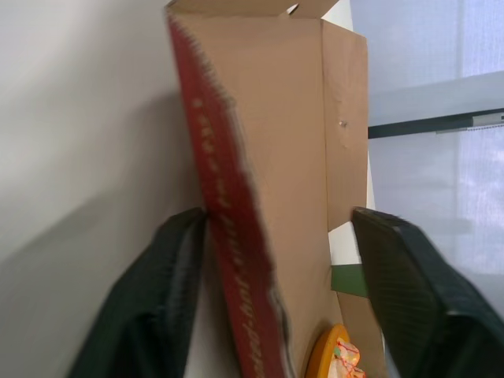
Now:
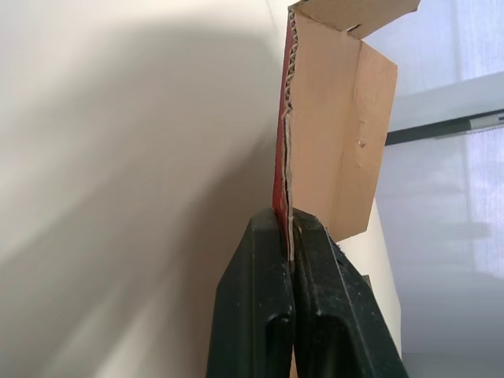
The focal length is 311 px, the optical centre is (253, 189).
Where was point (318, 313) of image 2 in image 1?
on the gripper
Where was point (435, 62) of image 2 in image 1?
[438, 56]
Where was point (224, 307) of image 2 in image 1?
on the gripper
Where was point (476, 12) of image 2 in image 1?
out of view
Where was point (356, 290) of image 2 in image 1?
on the gripper
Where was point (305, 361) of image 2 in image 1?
on the gripper
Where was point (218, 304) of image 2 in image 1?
on the gripper
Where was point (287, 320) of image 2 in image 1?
on the gripper
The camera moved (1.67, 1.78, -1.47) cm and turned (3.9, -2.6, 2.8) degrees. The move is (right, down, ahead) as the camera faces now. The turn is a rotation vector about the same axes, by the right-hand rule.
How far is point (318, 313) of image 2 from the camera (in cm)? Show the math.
Match in image 1: it moves with the camera, so can't triangulate
Depth: about 5.7 cm
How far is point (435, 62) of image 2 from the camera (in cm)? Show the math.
Match in image 1: (438, 56)
Lens distortion: small
With the camera's turn undone = (438, 56) rotated by (-3.9, 2.6, -2.8) degrees = (446, 68)
Parallax in x = 446 - 435 = 11 px
Pixels from centre = 446 - 253 = 193 px
Depth = (focal length * move right - pixels from centre * move ahead) / parallax = (311 * 1.67 - 193 * (-1.47)) / 11 = (519.37 - (-283.71)) / 11 = 803.08 / 11 = 73.0 cm
